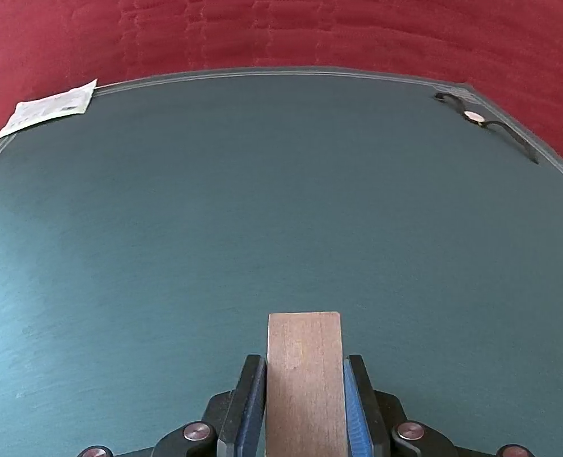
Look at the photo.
**Which is the far one, the green table near (193, 244) or point (55, 71)?**
point (55, 71)

**How far is point (494, 354) from me, looking through this camera? In inches, please.**
Roughly 6.1 inches from the viewpoint.

**What depth does the camera see the flat brown slab near (304, 392) at? In inches, please.**
It's about 4.2 inches away.

